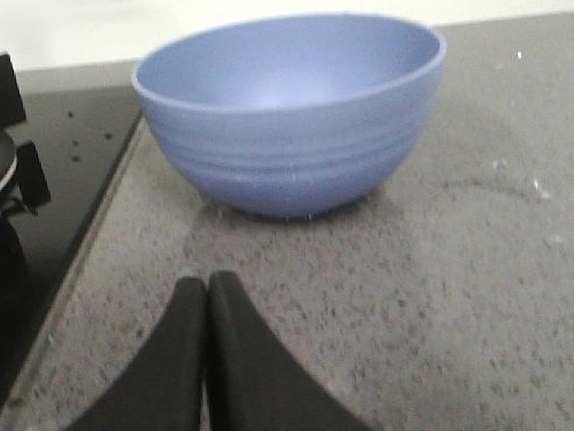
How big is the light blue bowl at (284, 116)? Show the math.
Physical span: about 12.2 cm
Opposite edges: (152, 131), (432, 103)
Apparent span = sqrt((432 - 152)^2 + (131 - 103)^2) = 281 px
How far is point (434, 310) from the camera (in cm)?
21.2
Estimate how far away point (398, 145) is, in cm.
23.7
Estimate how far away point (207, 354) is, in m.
0.091
